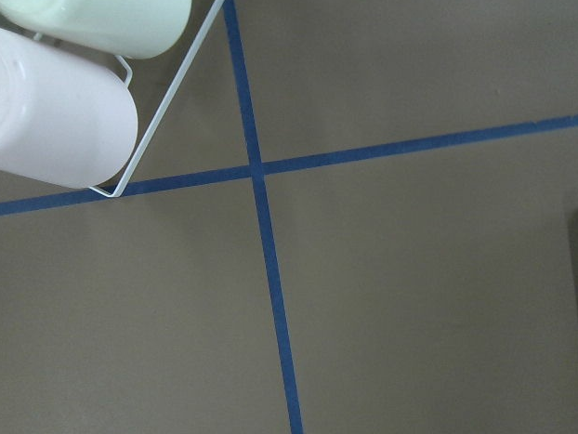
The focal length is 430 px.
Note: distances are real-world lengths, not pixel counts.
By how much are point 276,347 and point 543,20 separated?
38.7 centimetres

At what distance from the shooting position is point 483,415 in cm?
38.8

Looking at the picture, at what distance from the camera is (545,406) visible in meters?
0.39

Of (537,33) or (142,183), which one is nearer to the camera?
(142,183)

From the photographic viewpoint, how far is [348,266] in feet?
1.26

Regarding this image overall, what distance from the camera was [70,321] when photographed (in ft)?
1.22

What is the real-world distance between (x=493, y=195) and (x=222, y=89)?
0.859ft

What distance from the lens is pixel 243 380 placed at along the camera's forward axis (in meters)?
0.38

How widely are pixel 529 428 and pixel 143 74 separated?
1.535ft

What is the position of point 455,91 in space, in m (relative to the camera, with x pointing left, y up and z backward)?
(-0.152, 0.114, -0.393)

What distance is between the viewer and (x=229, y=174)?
38.0 cm

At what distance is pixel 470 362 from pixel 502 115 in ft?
0.74

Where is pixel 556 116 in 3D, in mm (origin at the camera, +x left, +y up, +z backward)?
(-247, 93, -398)

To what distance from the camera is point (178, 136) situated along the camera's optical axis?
14.85 inches

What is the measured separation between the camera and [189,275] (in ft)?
1.24

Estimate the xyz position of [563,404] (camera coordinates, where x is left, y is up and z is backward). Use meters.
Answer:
(-0.252, -0.173, -0.392)

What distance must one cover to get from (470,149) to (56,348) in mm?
405

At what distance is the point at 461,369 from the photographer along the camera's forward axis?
15.25 inches

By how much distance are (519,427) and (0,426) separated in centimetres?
45.8
